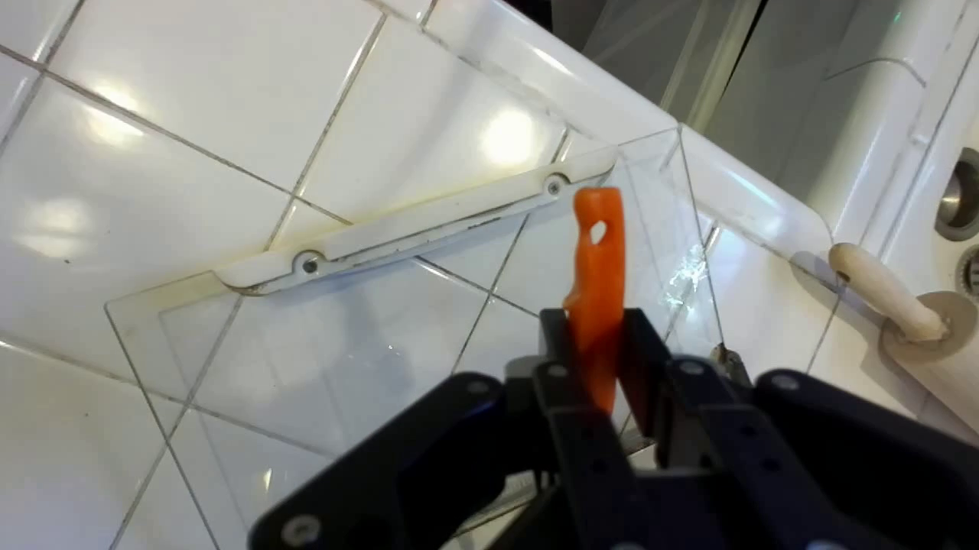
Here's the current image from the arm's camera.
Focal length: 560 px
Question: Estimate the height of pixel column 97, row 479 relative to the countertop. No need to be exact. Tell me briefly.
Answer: Its height is 0 cm.

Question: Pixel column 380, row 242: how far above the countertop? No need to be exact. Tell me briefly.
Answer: It's 4 cm up.

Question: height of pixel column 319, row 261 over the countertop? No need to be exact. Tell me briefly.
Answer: Its height is 4 cm.

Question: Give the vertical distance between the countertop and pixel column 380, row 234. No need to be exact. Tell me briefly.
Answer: It's 4 cm up.

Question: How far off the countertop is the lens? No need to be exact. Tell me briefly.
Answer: It's 29 cm up.

